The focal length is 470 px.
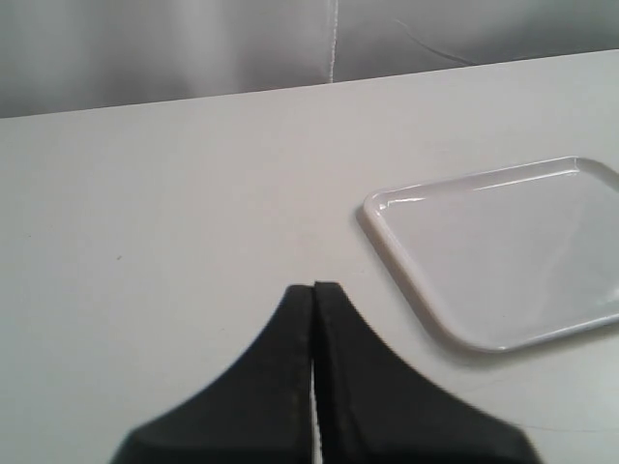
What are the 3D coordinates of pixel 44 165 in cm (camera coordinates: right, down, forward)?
(-29.8, -5.1, 54.6)

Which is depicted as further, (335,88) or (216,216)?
(335,88)

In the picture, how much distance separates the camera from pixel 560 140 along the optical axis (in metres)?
0.525

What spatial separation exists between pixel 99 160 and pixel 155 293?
0.225 metres

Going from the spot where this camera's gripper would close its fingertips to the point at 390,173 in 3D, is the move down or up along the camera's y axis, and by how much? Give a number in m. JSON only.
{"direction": "up", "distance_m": 0.070}

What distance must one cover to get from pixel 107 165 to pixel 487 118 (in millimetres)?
442

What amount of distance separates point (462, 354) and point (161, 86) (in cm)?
52.9

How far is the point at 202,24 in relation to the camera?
0.614 meters

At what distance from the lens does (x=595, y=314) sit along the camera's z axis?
34.9 cm

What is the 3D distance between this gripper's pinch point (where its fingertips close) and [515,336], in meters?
0.264

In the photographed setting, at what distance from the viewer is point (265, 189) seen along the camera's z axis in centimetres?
48.2

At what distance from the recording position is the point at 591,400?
0.303m

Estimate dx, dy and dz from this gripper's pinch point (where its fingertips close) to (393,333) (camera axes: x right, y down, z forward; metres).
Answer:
(0.059, 0.056, 0.220)

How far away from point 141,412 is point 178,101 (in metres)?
0.435

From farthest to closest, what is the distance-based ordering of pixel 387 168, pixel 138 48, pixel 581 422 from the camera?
pixel 138 48, pixel 387 168, pixel 581 422

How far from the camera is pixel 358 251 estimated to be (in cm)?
40.3

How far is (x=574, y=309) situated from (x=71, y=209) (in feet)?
1.516

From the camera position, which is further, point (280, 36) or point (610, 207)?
point (280, 36)

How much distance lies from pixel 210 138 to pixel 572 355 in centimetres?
42.4

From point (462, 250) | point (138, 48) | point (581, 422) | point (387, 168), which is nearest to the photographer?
point (581, 422)

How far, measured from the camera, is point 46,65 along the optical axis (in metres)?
0.624

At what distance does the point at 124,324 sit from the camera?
0.376 meters

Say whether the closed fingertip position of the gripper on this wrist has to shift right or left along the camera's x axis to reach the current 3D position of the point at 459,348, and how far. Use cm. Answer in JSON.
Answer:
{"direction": "right", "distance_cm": 10.3}

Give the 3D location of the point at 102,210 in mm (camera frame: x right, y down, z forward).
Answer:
(-207, 0, 482)

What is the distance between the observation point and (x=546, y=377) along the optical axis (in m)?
0.314

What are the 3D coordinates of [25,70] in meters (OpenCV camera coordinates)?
(-0.367, -0.183, 0.625)

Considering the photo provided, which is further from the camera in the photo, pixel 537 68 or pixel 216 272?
pixel 537 68
